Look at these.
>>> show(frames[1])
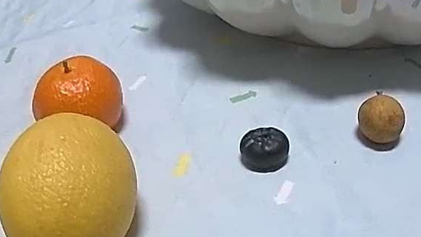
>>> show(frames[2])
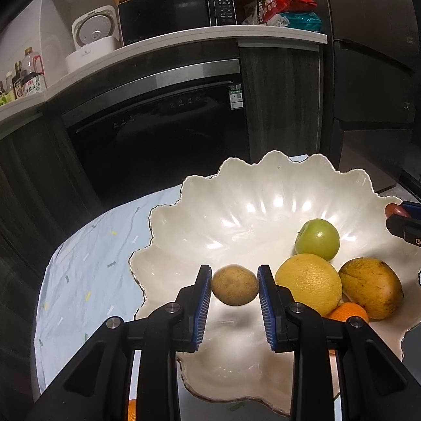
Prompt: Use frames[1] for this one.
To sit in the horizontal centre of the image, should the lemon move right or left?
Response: right

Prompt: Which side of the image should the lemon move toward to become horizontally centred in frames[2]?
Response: left

